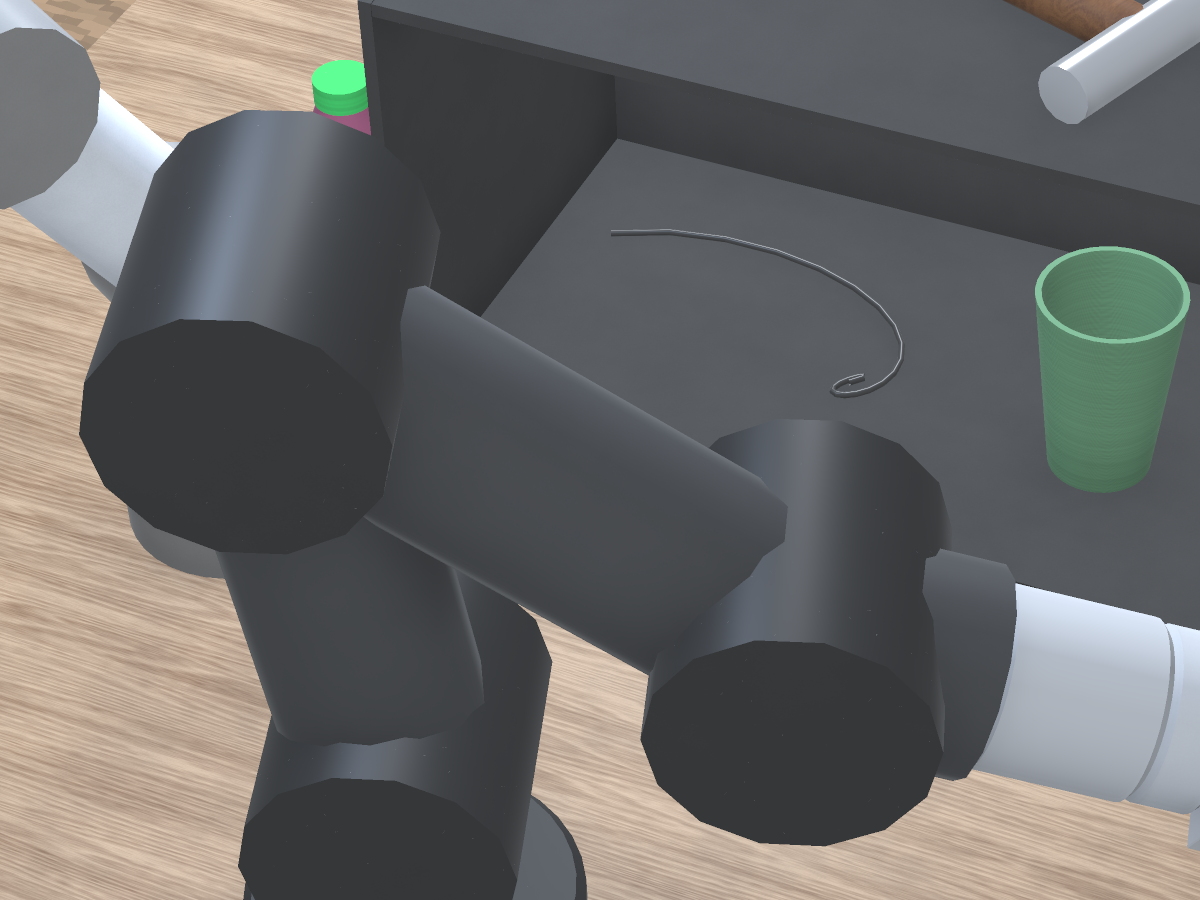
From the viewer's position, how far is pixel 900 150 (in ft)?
5.652

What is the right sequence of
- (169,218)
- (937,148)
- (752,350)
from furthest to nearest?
(752,350) > (937,148) > (169,218)

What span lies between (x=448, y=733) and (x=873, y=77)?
35.7 centimetres

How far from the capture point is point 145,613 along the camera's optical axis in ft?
5.094

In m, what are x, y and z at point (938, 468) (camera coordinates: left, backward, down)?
(-0.162, -1.597, 0.009)

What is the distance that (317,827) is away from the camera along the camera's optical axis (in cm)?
126.8

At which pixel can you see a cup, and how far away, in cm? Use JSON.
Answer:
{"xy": [1102, 376], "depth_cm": 152.1}

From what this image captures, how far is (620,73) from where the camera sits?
1.447 meters

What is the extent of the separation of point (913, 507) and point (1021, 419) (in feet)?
1.296

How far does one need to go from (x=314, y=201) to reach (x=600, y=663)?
0.418 metres

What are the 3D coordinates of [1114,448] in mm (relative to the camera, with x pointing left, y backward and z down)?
(-240, -1557, -1)

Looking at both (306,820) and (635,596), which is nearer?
(635,596)

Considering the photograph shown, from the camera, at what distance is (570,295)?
1.705 m

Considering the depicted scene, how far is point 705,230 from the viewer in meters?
1.741

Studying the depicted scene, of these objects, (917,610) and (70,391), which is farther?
(70,391)

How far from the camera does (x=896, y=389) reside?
164.1 cm

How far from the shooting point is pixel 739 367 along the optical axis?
1.658 meters

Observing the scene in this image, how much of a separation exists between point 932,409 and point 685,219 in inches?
7.72
